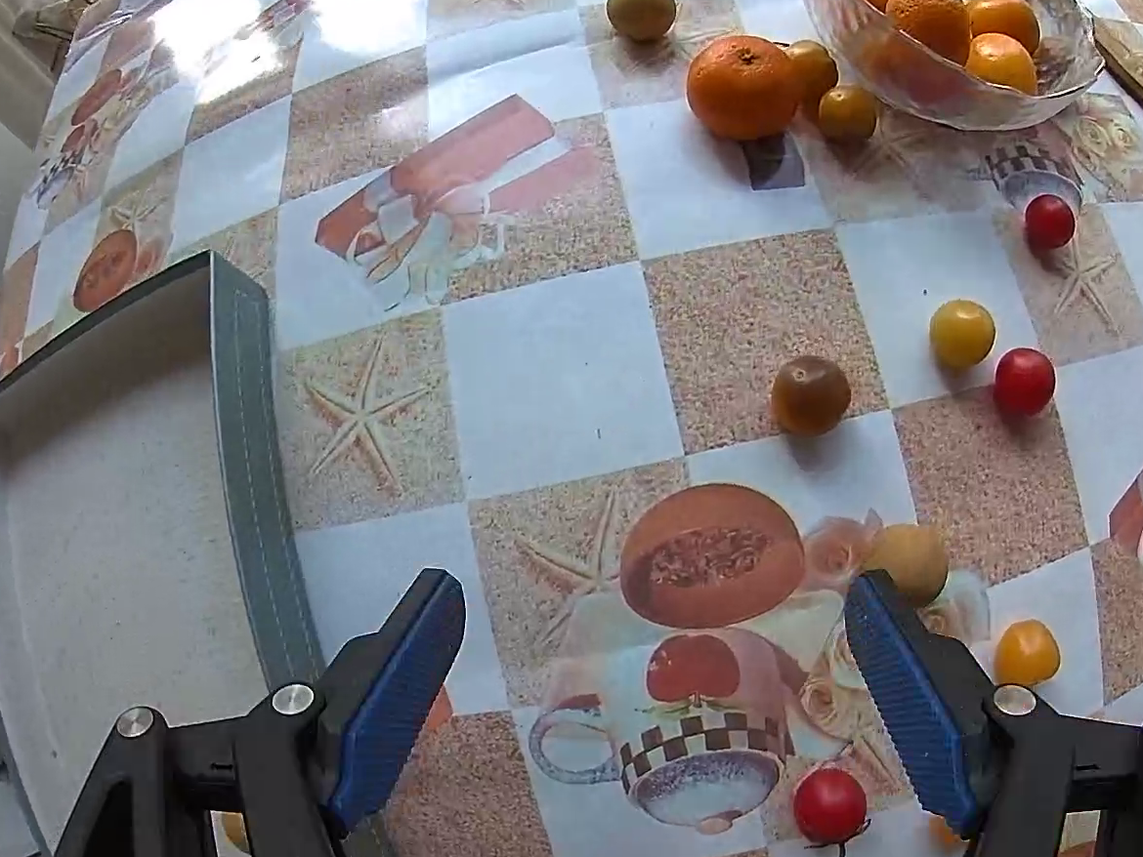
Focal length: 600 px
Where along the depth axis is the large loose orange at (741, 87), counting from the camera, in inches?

7 in.

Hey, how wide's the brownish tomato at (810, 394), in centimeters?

2 cm.

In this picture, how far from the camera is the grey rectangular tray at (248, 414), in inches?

6 in.

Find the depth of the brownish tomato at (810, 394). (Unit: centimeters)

16 cm.

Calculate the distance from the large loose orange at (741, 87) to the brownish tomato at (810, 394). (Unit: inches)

4 in.

